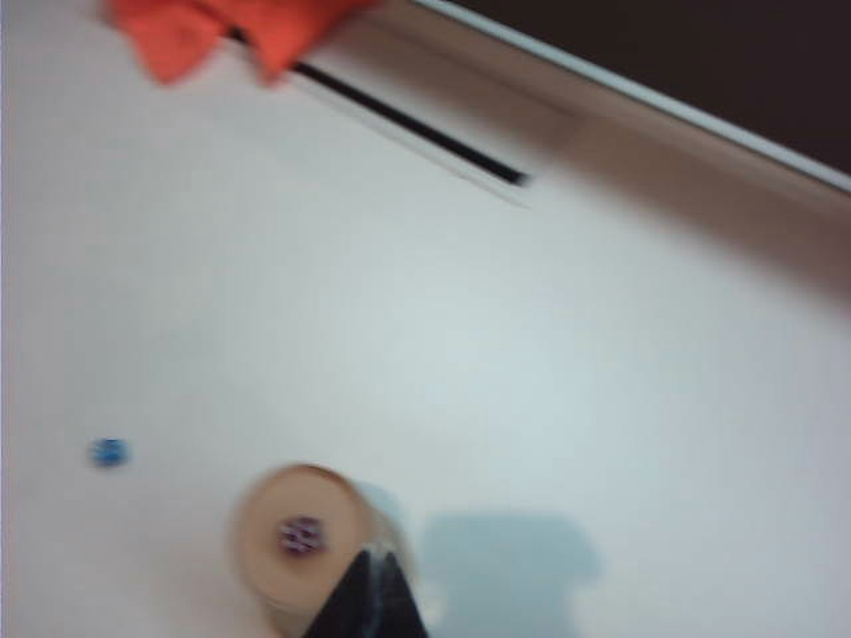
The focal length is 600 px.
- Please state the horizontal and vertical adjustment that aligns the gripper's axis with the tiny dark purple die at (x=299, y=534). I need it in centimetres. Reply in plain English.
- In the tool frame, pointing the fingers straight at the tiny dark purple die at (x=299, y=534) calls for a shift of 4.4 cm left and 11.1 cm down.
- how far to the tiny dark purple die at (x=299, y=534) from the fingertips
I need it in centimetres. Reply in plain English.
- The tiny dark purple die at (x=299, y=534) is located 15.1 cm from the end effector's fingertips.
